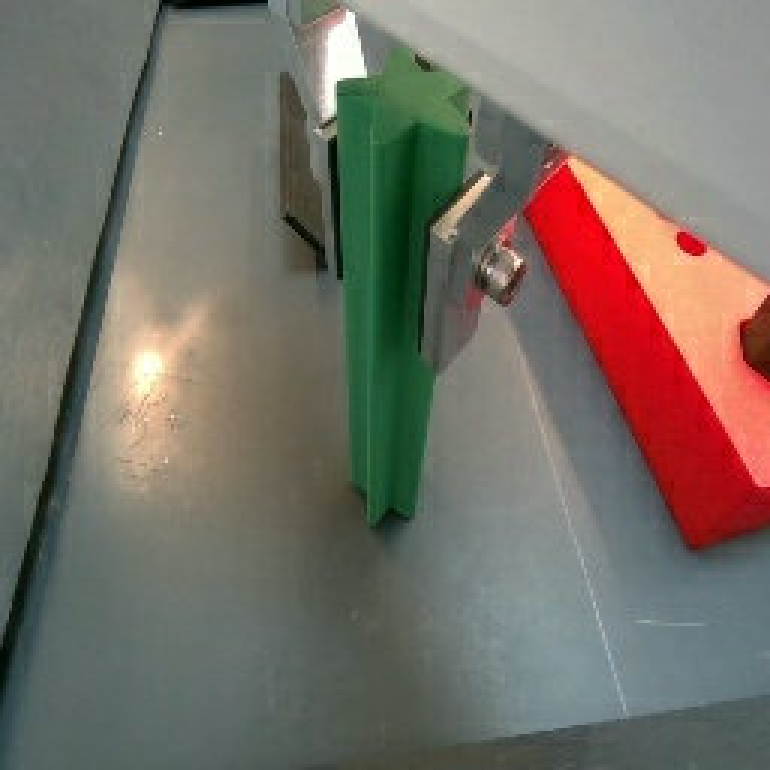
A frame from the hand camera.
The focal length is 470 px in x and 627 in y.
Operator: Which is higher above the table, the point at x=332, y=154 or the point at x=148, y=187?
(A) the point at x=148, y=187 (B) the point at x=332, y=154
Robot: B
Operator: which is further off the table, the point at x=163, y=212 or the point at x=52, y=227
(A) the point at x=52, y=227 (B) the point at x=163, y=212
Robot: A
